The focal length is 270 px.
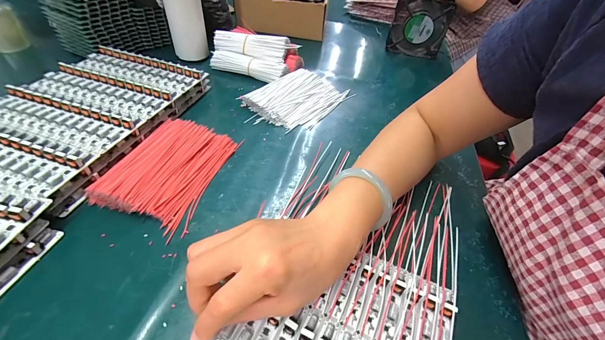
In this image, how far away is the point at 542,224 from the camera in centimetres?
20.1

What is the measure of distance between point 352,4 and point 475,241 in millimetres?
756

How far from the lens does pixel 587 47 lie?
0.179m

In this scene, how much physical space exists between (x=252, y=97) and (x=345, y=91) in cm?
17.8

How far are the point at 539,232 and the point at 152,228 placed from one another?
34.3cm

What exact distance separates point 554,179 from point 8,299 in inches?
17.10

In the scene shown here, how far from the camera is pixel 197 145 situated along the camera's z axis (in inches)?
14.32

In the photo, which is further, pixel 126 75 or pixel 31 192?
pixel 126 75

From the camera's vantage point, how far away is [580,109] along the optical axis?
18.7 centimetres

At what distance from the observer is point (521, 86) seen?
232mm

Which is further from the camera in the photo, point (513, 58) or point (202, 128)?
point (202, 128)

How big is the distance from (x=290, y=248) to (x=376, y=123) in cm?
31.8

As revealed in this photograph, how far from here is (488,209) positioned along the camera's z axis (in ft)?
0.872

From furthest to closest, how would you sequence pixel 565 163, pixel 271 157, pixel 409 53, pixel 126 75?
pixel 409 53 → pixel 126 75 → pixel 271 157 → pixel 565 163

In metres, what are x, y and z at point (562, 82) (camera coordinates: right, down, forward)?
(0.188, -0.063, 0.195)

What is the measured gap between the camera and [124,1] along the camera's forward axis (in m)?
0.476

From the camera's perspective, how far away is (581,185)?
180 millimetres

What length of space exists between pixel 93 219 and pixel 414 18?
679mm

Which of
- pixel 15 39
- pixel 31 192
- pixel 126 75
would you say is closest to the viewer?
pixel 31 192

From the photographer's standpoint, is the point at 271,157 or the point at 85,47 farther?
the point at 85,47

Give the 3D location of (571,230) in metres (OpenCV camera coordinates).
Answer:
(0.183, 0.041, 0.183)

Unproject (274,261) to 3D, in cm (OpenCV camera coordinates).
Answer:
(-1.8, 5.9, 17.8)

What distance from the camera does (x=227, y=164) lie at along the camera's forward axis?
1.188ft
